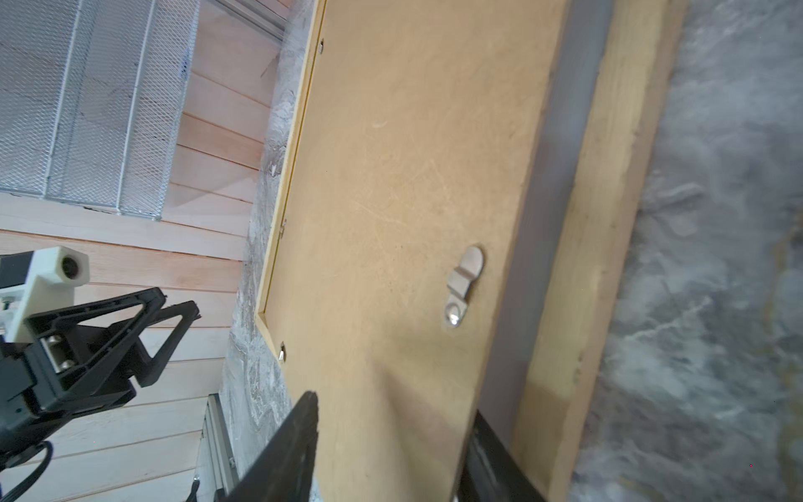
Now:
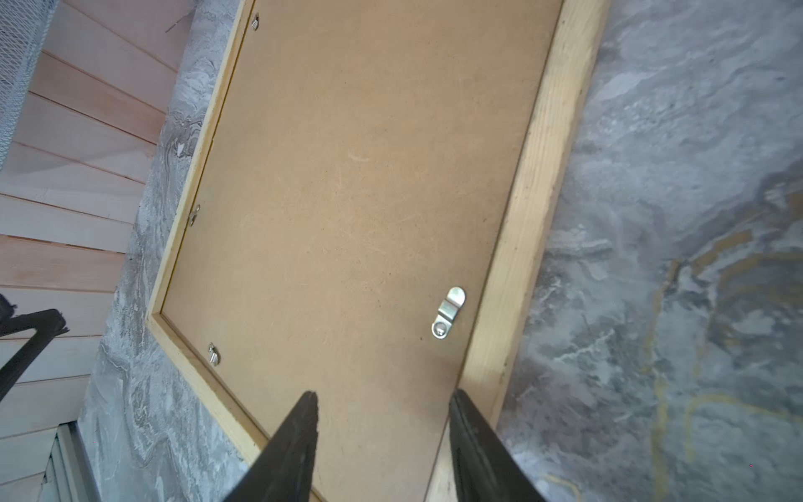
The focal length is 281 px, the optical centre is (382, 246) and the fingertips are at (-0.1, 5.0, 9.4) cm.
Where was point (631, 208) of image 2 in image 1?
[732, 137]
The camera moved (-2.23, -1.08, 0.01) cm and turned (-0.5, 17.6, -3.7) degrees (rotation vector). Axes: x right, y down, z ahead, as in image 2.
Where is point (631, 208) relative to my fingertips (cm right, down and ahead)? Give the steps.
Match in image 1: (732, 137)
Lens distortion: small
Corrected for the turn = (732, 137) rotated by (0.5, -17.6, 3.7) degrees = (574, 177)
Parallax in x = 574 - 631 = -57 px
Pixels from centre = 574 - 382 = 192 px
Depth = (focal length * move right - pixels from centre * move ahead) / parallax = (281 * (-2.23) - 192 * 0.01) / (-57) = (-626.63 - 1.92) / (-57) = -628.55 / (-57) = 11.0 cm
Right of the camera = (x - centre x) * depth / focal length = (631 - 382) * 11.0 / 281 = 9.7 cm
Down from the camera = (y - centre y) * depth / focal length = (208 - 246) * 11.0 / 281 = -1.5 cm
Offset = (right, down, depth) - fingertips = (9.7, -1.5, 11.0) - (-0.1, 5.0, 9.4) = (9.8, -6.5, 1.6) cm
Between the fingers? no
